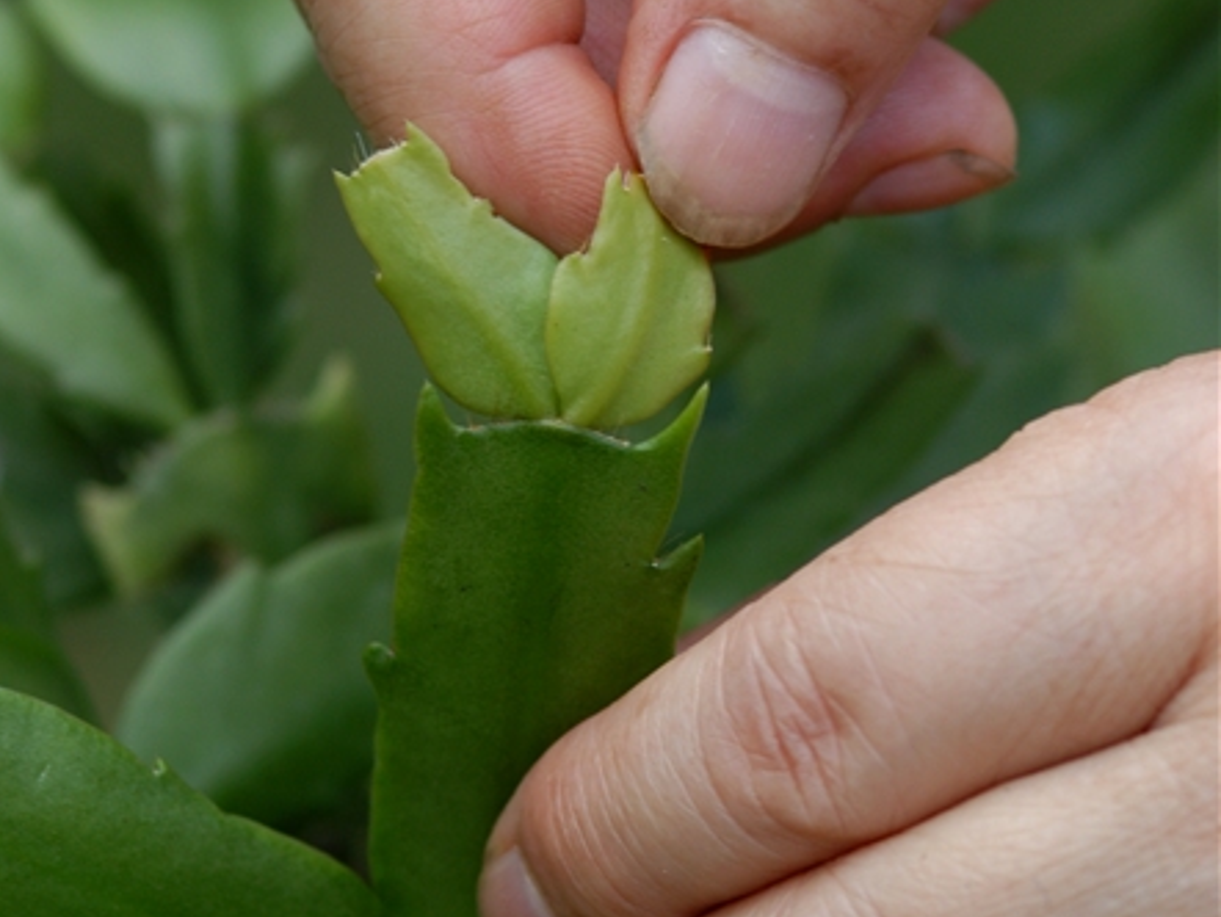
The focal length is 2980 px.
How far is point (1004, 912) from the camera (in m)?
0.184
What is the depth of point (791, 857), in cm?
19.5
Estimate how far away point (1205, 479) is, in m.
0.191
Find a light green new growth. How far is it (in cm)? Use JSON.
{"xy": [534, 299], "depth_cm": 19.8}
